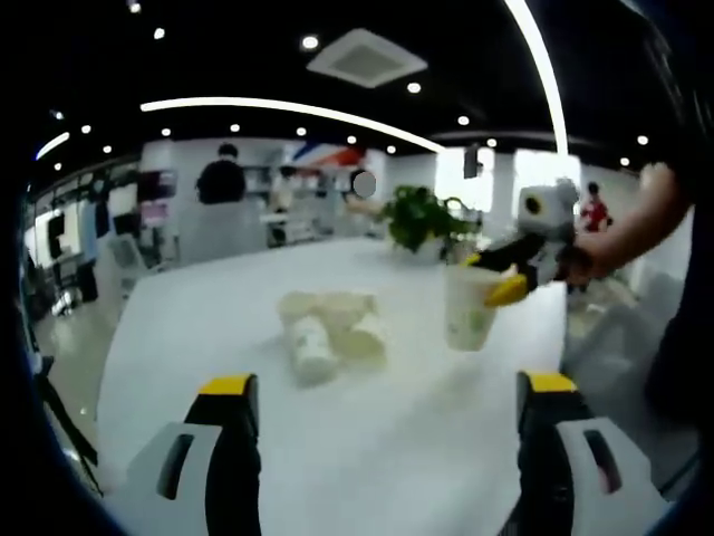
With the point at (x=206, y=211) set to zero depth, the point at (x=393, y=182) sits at 194in.
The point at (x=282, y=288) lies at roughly 25in from the camera.
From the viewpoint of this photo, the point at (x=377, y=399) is 11in away.
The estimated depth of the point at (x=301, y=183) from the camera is 182in.
